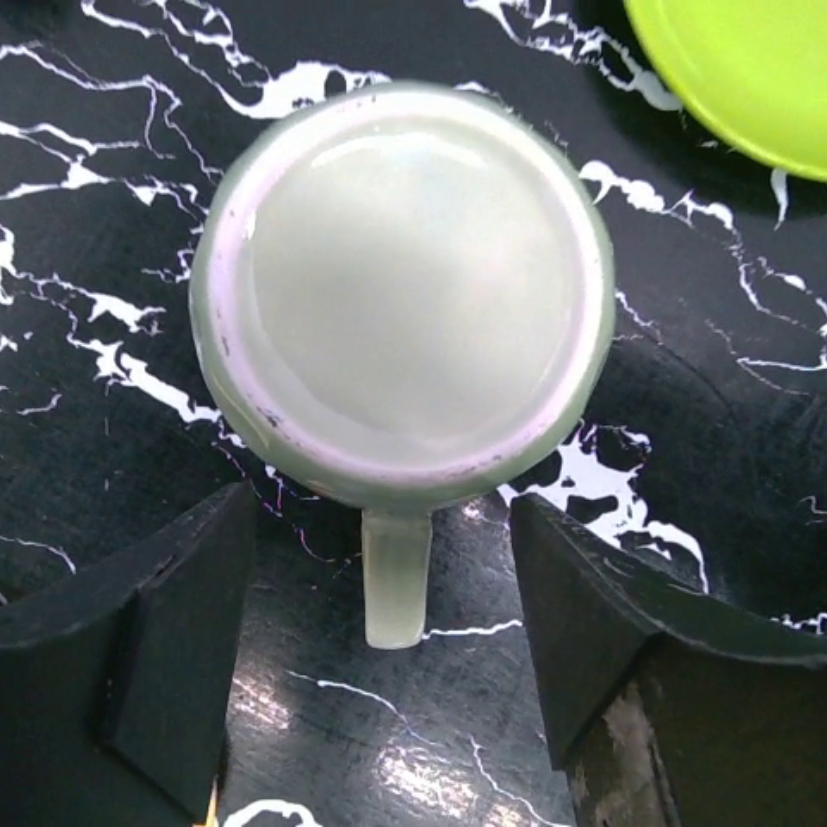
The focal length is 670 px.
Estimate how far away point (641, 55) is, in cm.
21.4
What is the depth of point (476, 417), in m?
0.12
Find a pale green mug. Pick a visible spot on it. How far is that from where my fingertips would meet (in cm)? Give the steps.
Where the fingertips would meet: at (386, 507), depth ~ 14.9 cm
Pale green mug: at (402, 293), depth ~ 12.1 cm
Forward = object depth - fingertip depth = 12.1 - 14.9 = -2.8 cm
Right of the fingertips ~ 0.3 cm
Down from the fingertips ~ -4.2 cm
Straight-line distance = sqrt(forward**2 + right**2 + down**2) = sqrt((-2.8)**2 + 0.3**2 + (-4.2)**2) = 5.1 cm
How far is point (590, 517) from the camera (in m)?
0.21
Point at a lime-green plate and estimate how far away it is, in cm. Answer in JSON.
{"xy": [807, 78], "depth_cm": 20.9}
